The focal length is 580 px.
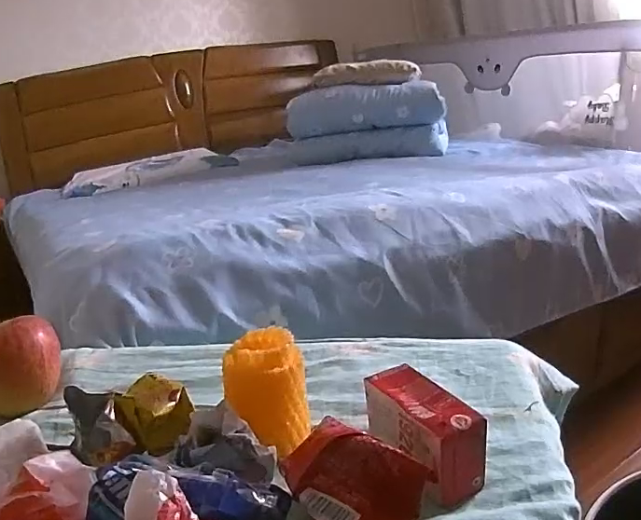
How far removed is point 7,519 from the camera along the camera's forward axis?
0.253 meters

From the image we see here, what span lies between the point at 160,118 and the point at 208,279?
6.962ft

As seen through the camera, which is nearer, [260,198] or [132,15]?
[260,198]

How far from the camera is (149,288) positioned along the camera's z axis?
654mm

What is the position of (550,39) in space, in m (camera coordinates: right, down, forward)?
(0.860, -0.864, 1.947)

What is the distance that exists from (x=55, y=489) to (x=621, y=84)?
2.047m

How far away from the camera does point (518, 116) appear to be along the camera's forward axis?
7.352 feet

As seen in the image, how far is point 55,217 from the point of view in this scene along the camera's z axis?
4.791 ft

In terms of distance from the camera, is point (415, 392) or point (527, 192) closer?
point (415, 392)

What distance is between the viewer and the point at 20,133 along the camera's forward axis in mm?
2258

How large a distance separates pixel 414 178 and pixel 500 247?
48.0 centimetres

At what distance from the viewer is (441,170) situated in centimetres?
148.8

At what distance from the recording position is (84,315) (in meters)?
0.635

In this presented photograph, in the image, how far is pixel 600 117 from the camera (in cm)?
183.5

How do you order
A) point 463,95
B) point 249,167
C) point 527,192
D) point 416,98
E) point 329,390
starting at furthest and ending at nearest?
point 463,95 → point 249,167 → point 416,98 → point 527,192 → point 329,390

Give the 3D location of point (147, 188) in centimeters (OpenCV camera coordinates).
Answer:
(-58.0, -25.7, 190.0)

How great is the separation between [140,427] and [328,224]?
1.591ft
